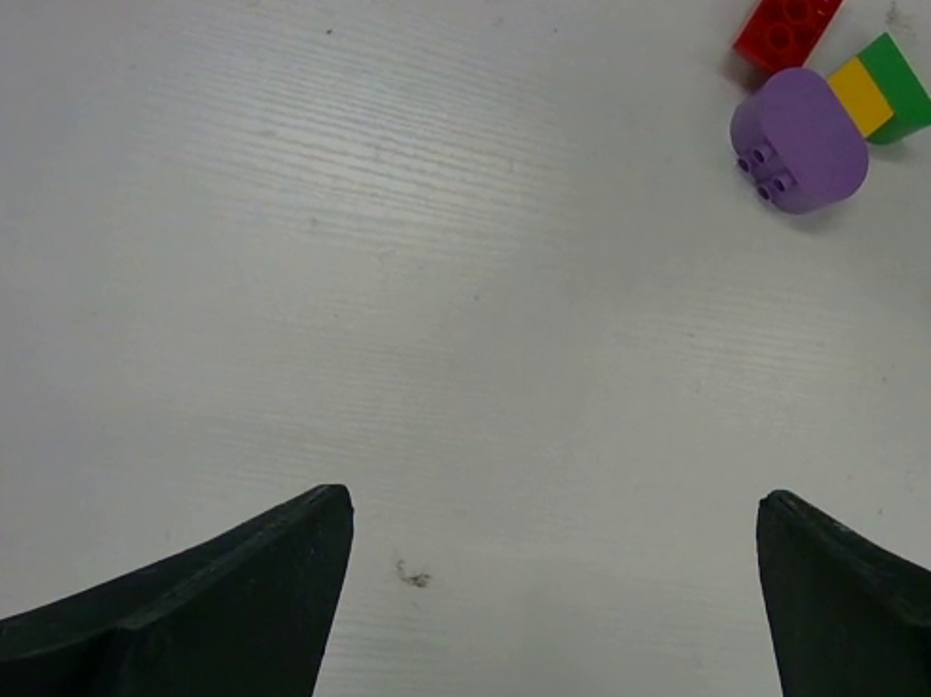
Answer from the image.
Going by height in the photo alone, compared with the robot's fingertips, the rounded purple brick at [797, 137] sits higher.
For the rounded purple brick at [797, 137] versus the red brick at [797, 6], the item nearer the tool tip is the rounded purple brick.
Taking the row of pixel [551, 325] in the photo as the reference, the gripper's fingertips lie below it.
